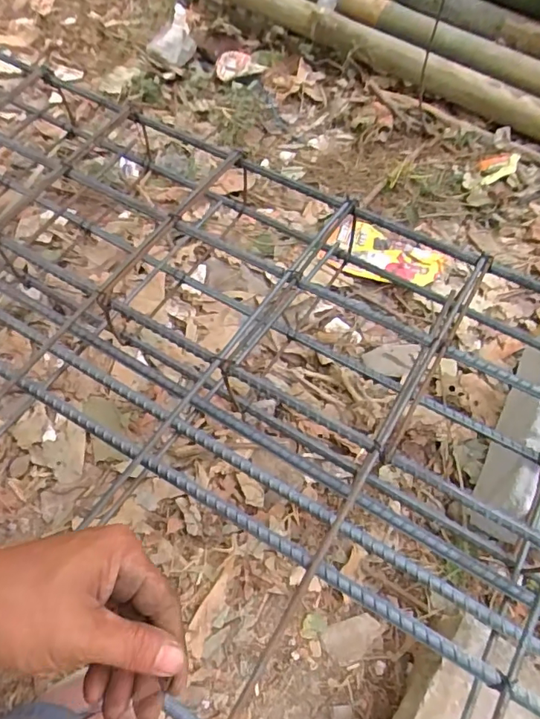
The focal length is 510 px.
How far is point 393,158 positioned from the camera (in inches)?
34.41

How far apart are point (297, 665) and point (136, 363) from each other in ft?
1.080

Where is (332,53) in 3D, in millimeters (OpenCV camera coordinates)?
(122, -593, 984)

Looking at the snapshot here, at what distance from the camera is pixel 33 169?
2.765 ft

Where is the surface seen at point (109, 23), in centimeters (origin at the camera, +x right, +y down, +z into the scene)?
(-33.2, -69.6, 105.1)

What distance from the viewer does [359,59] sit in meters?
0.949

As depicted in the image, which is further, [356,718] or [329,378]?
[329,378]

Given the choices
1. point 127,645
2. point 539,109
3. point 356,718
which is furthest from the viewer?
point 539,109

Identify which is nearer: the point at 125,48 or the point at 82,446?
the point at 82,446

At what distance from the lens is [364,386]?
65.6 centimetres

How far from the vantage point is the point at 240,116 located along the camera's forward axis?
2.964 ft

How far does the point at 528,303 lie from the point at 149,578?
0.669m

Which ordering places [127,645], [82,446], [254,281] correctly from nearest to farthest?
[127,645] < [82,446] < [254,281]

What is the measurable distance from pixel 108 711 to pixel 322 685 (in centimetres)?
26.9

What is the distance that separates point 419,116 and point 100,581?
918 millimetres

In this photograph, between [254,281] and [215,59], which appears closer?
[254,281]

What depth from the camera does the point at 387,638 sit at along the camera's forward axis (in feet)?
1.639

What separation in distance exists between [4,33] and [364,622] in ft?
3.940

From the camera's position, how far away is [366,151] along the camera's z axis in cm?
88.4

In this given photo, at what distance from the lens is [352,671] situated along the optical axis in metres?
0.480

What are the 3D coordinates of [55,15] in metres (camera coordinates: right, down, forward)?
(-0.432, -0.693, 1.023)

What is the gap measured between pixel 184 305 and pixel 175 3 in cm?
79.9

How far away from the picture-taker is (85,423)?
1.476ft
